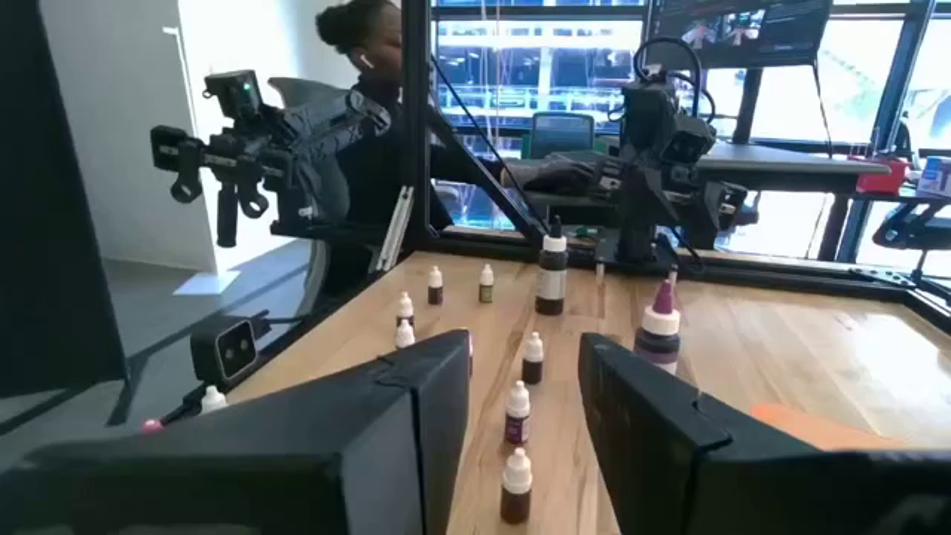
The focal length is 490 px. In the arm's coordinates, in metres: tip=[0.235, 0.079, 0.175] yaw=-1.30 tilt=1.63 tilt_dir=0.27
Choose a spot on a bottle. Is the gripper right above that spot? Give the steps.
Bottle: at (516, 476)
Where the gripper would land: below the image
Error right in the image ≈ 0.011 m
Error up in the image ≈ 0.143 m
Image right, in the arm's axes = (cos(yaw), sin(yaw)) = (cos(-1.30), sin(-1.30)) = (0.267, -0.964)
Image up, in the arm's axes = (-sin(yaw), cos(yaw)) = (0.964, 0.267)
Move = error right × image right + error up × image up = 0.011 × (0.267, -0.964) + 0.143 × (0.964, 0.267) = (0.141, 0.028) m
Target = tip + move = (0.235, 0.079) + (0.141, 0.028) = (0.376, 0.107) m
Distance to move = √(0.141² + 0.028²) = 0.144 m
Lined up (within 0.02 m)? 0.144 ≥ 0.02, so no
